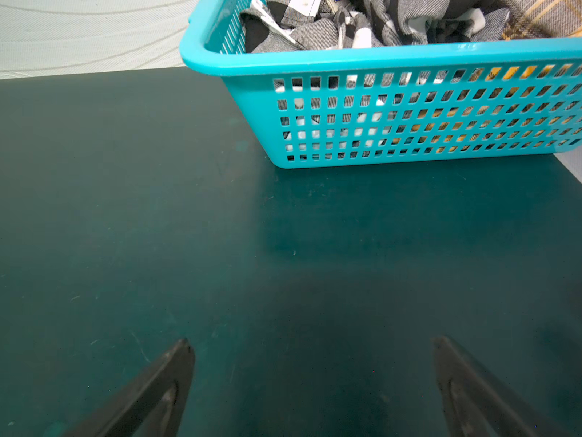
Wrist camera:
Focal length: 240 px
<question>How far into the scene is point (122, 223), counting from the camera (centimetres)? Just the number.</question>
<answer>20.9</answer>
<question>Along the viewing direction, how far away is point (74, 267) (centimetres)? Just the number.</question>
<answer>18.9</answer>
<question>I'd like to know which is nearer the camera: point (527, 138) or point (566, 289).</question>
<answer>point (566, 289)</answer>
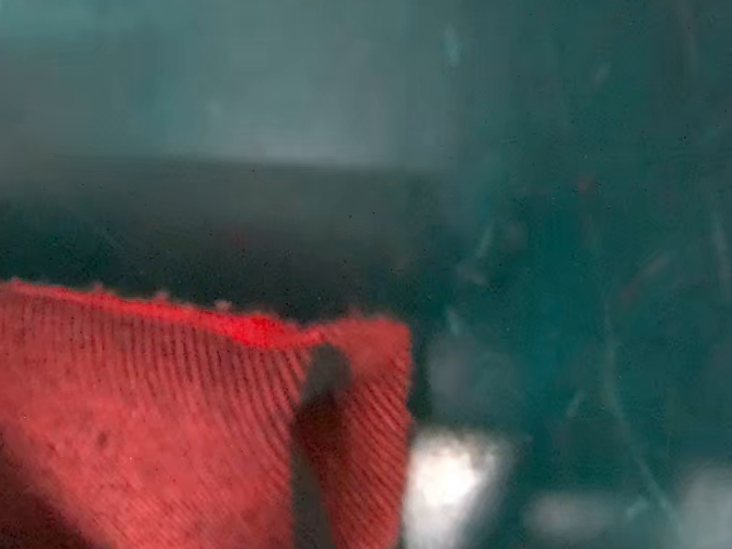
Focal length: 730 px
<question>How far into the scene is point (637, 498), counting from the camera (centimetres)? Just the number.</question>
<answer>9.5</answer>
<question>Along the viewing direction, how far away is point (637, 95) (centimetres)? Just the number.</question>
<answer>7.9</answer>
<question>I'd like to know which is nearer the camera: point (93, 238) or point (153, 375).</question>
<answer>point (153, 375)</answer>
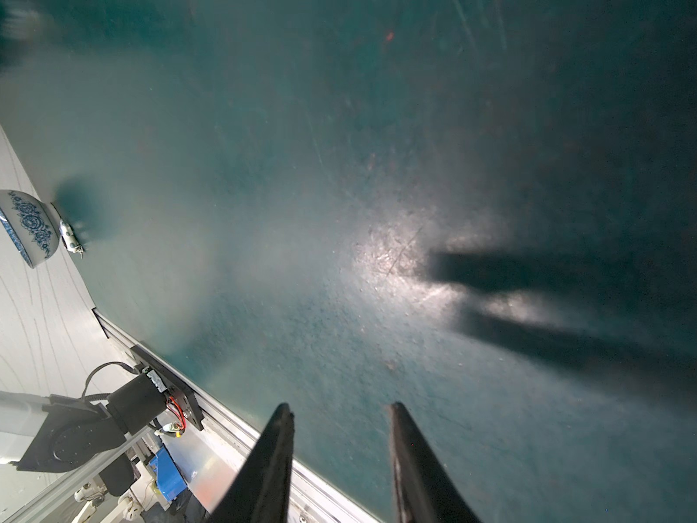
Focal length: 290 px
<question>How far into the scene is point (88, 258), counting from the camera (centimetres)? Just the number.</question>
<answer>44.3</answer>
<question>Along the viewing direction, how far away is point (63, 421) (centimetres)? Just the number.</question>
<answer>32.8</answer>
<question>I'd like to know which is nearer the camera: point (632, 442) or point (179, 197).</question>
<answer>point (632, 442)</answer>
